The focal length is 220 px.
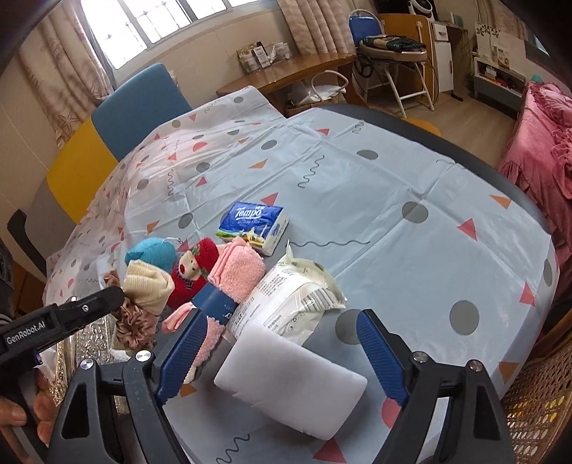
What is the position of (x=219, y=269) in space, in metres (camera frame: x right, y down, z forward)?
(-0.058, 0.019, 0.200)

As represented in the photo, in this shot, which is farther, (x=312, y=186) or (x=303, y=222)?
(x=312, y=186)

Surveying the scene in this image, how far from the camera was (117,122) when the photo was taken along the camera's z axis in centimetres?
59.9

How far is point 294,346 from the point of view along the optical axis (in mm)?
140

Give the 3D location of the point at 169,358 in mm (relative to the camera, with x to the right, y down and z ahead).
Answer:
(-45, 44, 72)

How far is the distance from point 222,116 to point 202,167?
285 millimetres

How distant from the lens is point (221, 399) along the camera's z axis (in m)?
0.168

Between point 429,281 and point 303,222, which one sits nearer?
point 429,281

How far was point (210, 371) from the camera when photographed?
189 millimetres

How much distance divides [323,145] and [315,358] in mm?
303

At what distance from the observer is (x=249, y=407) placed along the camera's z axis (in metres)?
0.157

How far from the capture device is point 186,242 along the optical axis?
0.310 metres

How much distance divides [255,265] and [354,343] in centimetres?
11.4

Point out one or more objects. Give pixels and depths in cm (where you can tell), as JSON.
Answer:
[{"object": "white wipes pack", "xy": [290, 300], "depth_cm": 16.5}, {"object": "pink towel roll", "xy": [236, 275], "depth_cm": 19.7}, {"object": "blue Tempo tissue pack", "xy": [254, 223], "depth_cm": 23.8}, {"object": "patterned tablecloth", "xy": [393, 200], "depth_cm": 22.0}, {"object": "scrunchie", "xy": [134, 321], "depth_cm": 15.2}, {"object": "pink bed", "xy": [540, 143]}]

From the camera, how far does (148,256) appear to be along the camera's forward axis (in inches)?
9.34

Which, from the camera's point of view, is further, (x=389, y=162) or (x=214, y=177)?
(x=214, y=177)

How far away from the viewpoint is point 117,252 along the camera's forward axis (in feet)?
1.234

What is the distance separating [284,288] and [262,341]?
0.048 metres
